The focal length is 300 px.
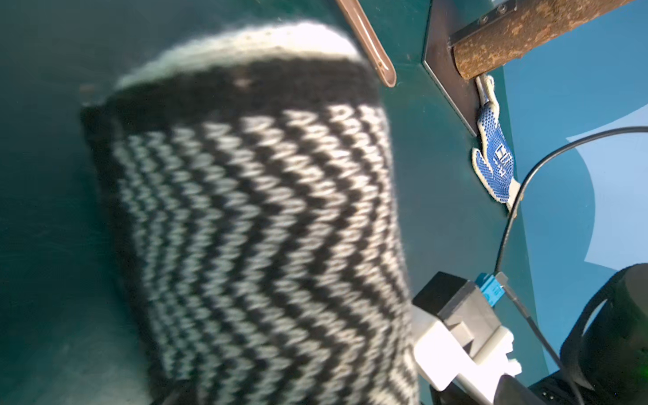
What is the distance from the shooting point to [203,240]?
8.0 centimetres

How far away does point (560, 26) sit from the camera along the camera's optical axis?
0.282 metres

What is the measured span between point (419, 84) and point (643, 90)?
413 mm

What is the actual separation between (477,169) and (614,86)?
0.310 meters

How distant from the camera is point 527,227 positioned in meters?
0.544

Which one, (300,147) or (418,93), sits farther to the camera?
(418,93)

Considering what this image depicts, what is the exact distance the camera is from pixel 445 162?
0.327 metres

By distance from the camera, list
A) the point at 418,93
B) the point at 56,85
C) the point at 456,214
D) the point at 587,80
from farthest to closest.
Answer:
1. the point at 587,80
2. the point at 456,214
3. the point at 418,93
4. the point at 56,85

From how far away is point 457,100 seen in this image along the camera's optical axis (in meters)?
0.356

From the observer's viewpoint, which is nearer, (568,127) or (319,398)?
(319,398)

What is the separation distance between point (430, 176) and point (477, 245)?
0.125 meters

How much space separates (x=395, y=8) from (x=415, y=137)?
4.77 inches

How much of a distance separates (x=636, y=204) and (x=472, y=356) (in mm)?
537

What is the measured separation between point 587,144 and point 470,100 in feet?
0.895

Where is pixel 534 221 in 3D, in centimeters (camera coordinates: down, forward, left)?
(3.4, 53.5, -40.2)

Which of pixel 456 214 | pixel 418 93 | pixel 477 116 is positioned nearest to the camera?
pixel 418 93

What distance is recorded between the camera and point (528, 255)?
0.546 metres

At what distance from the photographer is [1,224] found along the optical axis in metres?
0.113

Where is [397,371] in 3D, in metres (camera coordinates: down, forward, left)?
(0.045, 0.083, -0.021)

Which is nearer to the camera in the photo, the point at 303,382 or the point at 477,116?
the point at 303,382

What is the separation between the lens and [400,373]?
84 millimetres

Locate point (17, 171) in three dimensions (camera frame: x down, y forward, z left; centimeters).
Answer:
(-1.1, 11.7, 11.1)

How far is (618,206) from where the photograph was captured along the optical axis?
17.92 inches
